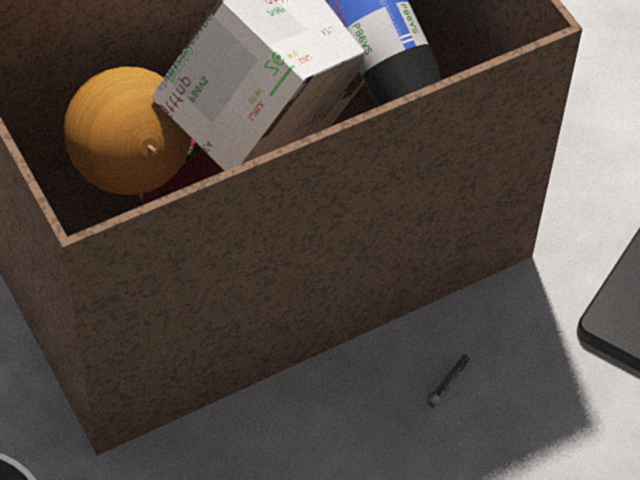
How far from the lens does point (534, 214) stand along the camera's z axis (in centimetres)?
111.7

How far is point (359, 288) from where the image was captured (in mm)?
1078

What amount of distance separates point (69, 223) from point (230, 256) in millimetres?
216

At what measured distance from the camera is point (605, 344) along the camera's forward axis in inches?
43.85

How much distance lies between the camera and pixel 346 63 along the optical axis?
1.04m

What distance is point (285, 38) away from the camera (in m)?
1.01

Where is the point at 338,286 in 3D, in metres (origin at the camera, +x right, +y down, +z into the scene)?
(0.011, 0.027, 1.063)

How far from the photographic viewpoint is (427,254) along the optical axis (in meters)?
1.09

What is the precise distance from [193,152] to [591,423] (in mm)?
286

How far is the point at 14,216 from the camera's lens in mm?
996

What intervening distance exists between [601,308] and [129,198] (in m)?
0.30

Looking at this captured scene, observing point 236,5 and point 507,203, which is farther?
point 507,203

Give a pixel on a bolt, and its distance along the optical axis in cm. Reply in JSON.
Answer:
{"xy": [447, 382], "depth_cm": 110.1}

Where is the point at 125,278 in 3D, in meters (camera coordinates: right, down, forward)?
(-0.099, 0.020, 0.943)

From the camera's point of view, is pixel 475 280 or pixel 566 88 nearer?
pixel 566 88

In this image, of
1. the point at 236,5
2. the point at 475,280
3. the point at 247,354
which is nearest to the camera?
the point at 236,5

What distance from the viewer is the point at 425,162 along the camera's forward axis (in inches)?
39.51
